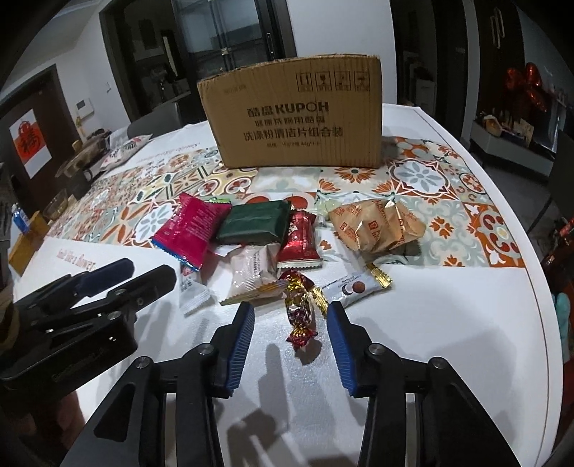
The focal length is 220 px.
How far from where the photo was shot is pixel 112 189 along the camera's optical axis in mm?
442

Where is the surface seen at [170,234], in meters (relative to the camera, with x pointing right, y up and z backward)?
(-0.108, 0.012, -0.179)

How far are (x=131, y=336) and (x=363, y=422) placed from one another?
139 mm

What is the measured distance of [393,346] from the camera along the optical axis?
0.130m

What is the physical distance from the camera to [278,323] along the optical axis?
0.157 meters

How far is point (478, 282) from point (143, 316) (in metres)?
0.316

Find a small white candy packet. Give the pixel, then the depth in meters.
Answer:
(352,287), 0.153 meters

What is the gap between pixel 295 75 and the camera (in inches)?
7.55

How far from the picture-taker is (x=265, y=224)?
7.56 inches

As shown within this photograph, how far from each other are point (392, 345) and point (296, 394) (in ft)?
0.239

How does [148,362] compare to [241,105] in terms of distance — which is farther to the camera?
[241,105]

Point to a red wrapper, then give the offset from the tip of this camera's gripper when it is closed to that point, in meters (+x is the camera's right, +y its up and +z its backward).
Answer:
(300, 237), offset (0.007, 0.045, -0.054)

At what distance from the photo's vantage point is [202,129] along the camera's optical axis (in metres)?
0.580

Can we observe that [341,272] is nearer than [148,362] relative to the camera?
No

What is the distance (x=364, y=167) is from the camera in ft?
0.890

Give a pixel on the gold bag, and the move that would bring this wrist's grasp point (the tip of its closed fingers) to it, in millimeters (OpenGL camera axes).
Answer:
(377, 226), offset (64, 52, -27)

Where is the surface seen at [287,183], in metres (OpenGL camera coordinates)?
(-0.004, 0.081, -0.274)

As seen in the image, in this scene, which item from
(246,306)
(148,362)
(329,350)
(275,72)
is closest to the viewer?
(148,362)

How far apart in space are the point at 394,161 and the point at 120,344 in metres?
0.349

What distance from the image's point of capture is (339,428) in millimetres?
102

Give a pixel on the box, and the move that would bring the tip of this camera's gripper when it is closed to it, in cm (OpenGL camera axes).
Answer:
(301, 115), offset (1.3, 19.6, -10.4)
